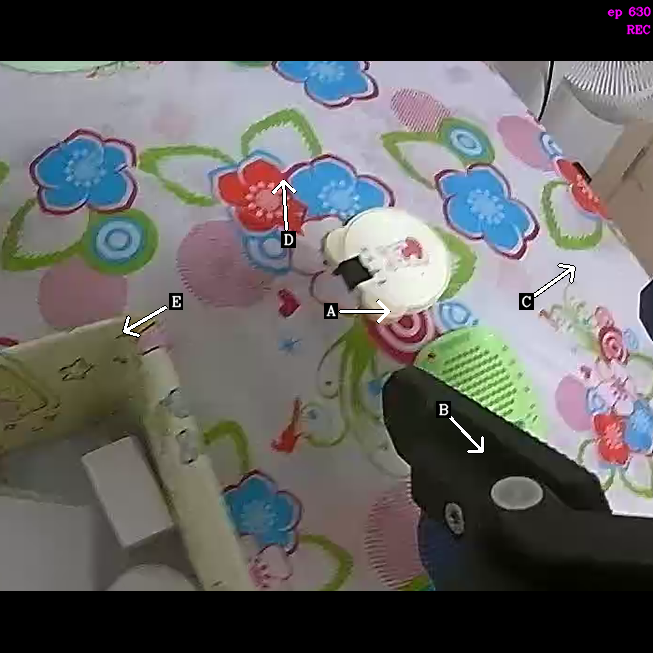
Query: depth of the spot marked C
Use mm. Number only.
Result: 400
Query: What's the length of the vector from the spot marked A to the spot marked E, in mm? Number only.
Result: 173
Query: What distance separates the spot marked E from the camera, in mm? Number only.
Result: 208
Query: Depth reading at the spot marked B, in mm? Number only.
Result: 86
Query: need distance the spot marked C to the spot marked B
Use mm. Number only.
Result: 359
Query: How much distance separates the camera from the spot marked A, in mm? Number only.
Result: 338
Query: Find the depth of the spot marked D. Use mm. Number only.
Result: 378
